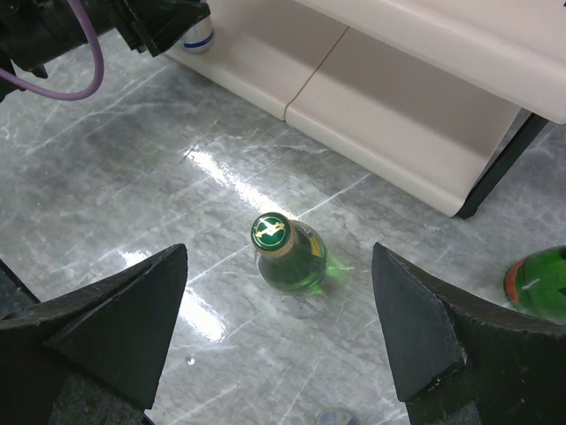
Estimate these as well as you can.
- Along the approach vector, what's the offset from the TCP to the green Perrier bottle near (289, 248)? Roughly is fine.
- I'd say 4 cm.
